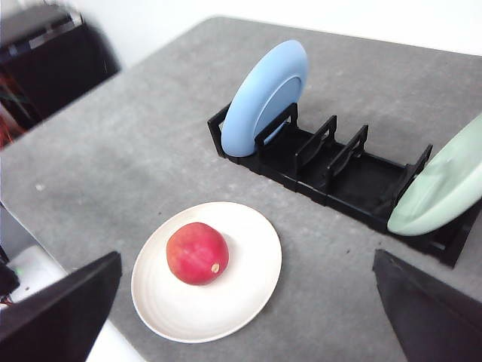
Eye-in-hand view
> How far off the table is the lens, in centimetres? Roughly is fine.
The camera is at 41 cm.
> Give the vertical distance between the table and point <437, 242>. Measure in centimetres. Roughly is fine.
Its height is 3 cm.
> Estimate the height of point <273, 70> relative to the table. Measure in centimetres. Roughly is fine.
Its height is 18 cm.
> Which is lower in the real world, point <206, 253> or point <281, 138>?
Point <281, 138> is lower.
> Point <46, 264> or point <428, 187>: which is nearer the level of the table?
It's point <46, 264>.
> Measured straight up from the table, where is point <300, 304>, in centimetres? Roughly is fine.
Its height is 0 cm.
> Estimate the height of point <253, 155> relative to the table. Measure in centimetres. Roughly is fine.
Its height is 3 cm.
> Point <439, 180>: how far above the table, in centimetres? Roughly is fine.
Its height is 3 cm.
